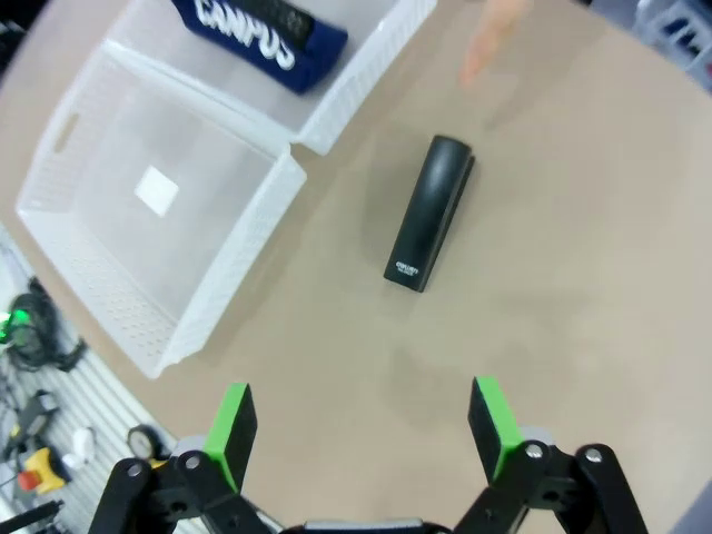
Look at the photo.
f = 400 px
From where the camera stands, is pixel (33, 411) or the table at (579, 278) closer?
the table at (579, 278)
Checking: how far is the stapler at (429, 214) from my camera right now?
~27.2 cm
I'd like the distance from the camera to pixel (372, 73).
~31.0 cm
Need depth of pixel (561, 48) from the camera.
~29.5 cm
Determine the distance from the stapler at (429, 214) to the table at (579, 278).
~13.8 cm
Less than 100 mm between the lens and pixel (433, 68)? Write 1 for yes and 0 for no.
0
